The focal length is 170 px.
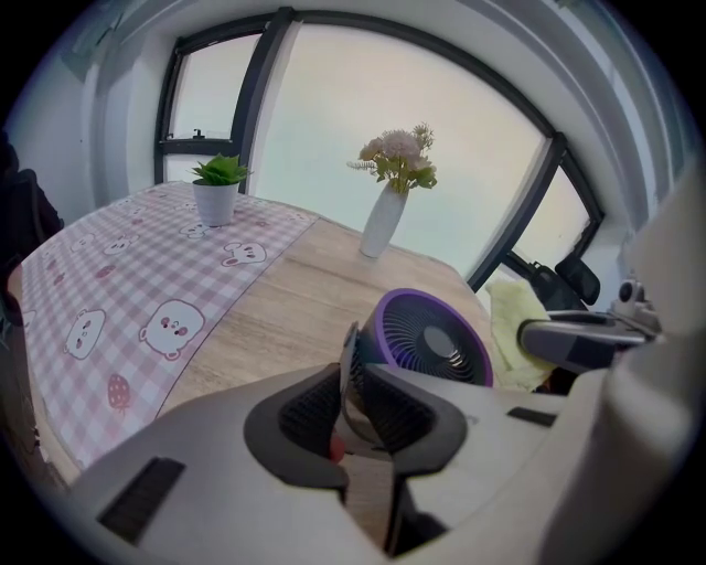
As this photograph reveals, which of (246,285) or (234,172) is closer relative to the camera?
(246,285)

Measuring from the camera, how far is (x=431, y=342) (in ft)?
0.510

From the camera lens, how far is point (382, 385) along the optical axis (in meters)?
0.079

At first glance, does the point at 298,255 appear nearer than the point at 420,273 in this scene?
Yes

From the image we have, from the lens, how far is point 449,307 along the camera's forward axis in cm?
20.3

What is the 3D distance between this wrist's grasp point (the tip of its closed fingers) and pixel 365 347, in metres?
0.030

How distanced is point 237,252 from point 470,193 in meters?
1.112

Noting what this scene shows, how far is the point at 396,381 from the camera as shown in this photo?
0.247 feet

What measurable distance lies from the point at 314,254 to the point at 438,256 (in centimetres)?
92.0

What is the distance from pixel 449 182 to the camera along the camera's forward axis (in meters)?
0.757

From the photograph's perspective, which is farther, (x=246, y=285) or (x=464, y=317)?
(x=464, y=317)

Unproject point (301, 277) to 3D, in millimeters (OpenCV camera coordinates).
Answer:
(-90, -8, 289)

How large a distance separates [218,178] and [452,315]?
474 millimetres

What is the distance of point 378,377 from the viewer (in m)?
0.083

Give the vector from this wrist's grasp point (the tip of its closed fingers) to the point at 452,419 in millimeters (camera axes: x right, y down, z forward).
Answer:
(24, -10, -71)

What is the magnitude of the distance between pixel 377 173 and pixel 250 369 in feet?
1.442

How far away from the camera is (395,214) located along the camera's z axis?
1.193ft

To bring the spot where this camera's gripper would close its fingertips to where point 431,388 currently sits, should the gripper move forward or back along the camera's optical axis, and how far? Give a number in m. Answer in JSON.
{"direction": "back", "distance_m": 0.049}

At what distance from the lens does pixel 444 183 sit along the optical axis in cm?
76.6

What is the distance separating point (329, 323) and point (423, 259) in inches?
18.75

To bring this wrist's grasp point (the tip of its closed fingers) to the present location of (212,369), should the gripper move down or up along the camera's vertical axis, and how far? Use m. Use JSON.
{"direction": "down", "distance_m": 0.038}

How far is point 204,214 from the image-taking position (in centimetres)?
28.6

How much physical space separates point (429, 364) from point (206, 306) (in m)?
0.279

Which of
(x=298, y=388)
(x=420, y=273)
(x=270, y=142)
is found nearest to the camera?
(x=298, y=388)

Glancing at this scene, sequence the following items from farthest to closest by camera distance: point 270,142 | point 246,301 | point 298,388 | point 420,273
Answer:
point 270,142 > point 420,273 > point 246,301 > point 298,388

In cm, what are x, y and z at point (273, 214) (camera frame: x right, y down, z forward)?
(-23.9, -20.5, 45.7)

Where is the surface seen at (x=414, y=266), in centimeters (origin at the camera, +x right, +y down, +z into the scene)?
(19.3, -4.9, 49.8)
